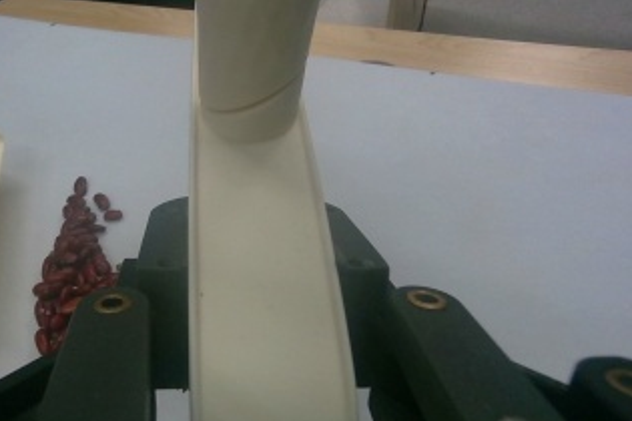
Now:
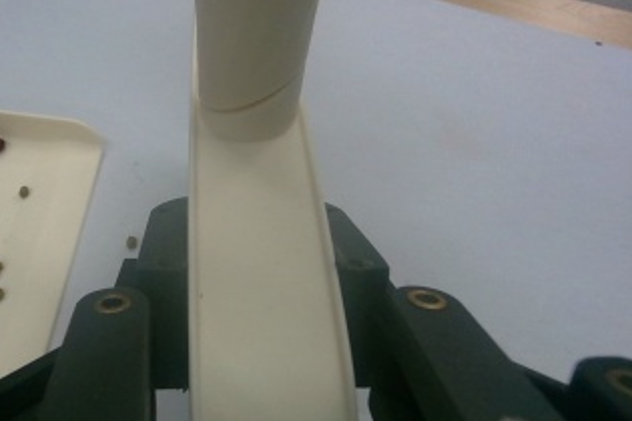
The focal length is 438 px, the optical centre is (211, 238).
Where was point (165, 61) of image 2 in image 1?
[87, 137]
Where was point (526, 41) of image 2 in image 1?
[376, 77]
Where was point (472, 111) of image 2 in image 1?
[321, 142]
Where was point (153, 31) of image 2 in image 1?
[80, 114]
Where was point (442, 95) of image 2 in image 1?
hidden
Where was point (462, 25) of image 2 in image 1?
[326, 72]
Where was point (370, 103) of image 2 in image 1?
hidden
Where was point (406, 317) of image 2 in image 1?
on the gripper
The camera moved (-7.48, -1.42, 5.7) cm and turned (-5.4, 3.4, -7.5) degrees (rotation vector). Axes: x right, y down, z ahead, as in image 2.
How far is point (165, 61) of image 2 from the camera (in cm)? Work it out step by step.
Match in image 1: (87, 137)
Lens distortion: small
With the camera's turn undone = (87, 137) rotated by (5.4, -3.4, 7.5) degrees = (72, 72)
Shift in x = 72 − 165 = -93 px
Pixels from centre = 72 − 211 = -139 px
Depth = (focal length × move right − pixels from centre × move ahead) ÷ shift = (438 × (-7.48) − (-139) × 5.7) ÷ (-93) = (-3276.24 − (-792.3)) ÷ (-93) = -2483.94 ÷ (-93) = 26.7 cm
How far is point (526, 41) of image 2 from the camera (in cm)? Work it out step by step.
Match in image 1: (376, 77)
Lens distortion: small
With the camera's turn undone = (376, 77) rotated by (5.4, -3.4, 7.5) degrees = (375, 55)
Shift in x = 375 − 526 = -151 px
Pixels from centre = 375 − 211 = 164 px
Depth = (focal length × move right − pixels from centre × move ahead) ÷ shift = (438 × (-7.48) − 164 × 5.7) ÷ (-151) = (-3276.24 − 934.8) ÷ (-151) = -4211.04 ÷ (-151) = 27.9 cm
